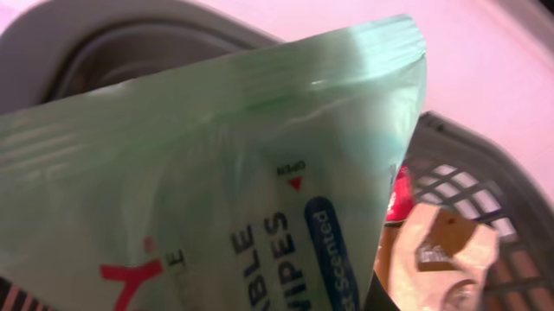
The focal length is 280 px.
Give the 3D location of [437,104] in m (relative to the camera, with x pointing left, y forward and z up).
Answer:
(-0.190, 0.334, 0.062)

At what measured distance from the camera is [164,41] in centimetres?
14.7

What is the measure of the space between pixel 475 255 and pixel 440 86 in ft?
0.61

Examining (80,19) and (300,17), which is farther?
(300,17)

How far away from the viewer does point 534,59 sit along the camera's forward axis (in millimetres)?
287

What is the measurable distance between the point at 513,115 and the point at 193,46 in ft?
1.30

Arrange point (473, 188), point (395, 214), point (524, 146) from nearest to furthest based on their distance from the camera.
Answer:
point (395, 214) → point (473, 188) → point (524, 146)

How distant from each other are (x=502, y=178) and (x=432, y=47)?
0.544ft

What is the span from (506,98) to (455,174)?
11.2cm

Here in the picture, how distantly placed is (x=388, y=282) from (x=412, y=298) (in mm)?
35

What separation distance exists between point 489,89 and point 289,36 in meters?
0.24

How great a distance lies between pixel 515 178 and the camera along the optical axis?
303 millimetres

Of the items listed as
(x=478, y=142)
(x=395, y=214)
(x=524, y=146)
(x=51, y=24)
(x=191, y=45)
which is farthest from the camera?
(x=524, y=146)

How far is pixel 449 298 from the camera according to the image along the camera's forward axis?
0.27m

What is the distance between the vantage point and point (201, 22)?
15.4 centimetres

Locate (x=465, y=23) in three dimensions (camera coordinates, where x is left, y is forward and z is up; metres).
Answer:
(-0.170, 0.254, 0.121)

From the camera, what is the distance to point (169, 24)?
14.3 cm

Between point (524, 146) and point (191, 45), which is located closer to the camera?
point (191, 45)

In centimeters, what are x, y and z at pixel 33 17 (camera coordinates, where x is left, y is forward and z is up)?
(8.8, 10.0, 4.9)

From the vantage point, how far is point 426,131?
9.95 inches

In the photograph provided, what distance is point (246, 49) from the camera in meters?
0.17

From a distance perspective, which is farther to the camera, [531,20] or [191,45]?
[531,20]

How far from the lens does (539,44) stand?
276 millimetres
